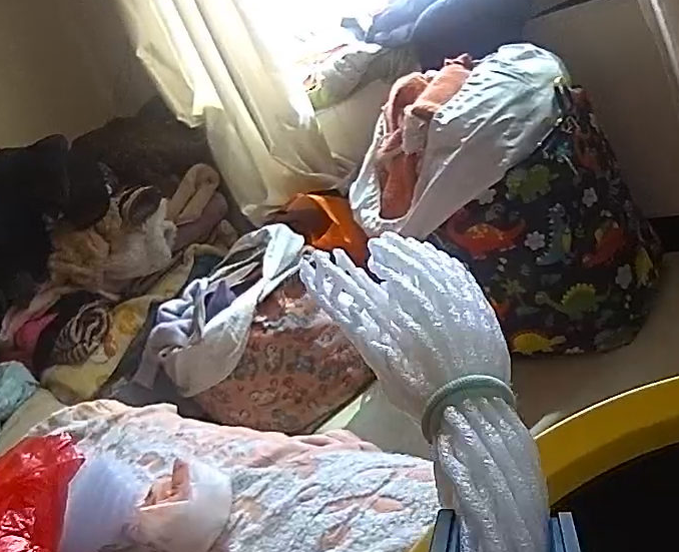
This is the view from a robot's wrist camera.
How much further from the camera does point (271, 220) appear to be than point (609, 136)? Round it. 0.6 metres.
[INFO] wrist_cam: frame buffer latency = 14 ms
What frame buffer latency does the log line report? 14 ms
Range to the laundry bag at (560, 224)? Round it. 1.1 metres.
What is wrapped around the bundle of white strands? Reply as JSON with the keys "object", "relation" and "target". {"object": "pale green band", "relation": "around", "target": "bundle of white strands"}
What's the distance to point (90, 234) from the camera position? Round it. 1.7 metres.
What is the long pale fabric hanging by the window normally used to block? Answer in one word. Light
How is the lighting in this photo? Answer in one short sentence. Bright light from the window washes out the top of the photo, while the left side is in shadow.
